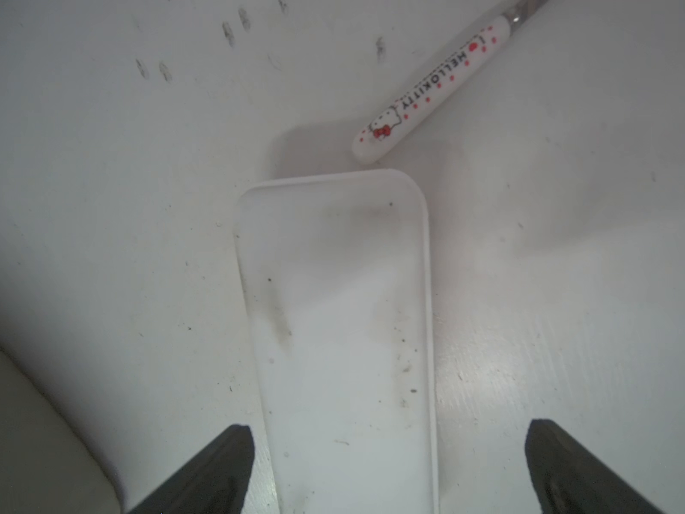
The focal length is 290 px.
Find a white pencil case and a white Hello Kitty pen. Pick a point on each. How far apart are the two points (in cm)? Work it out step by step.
White pencil case: at (338, 311), depth ≈ 13.8 cm
White Hello Kitty pen: at (418, 97), depth ≈ 13.6 cm
Difference across the image ≈ 10.2 cm
Depth difference = 13.8 - 13.6 = 0.2 cm
Total distance = sqrt(difference across the image^2 + depth difference^2) = sqrt(10.2^2 + 0.2^2) = 10.2 cm
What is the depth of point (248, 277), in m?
0.140
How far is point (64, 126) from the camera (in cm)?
17.5
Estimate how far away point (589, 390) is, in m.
0.159
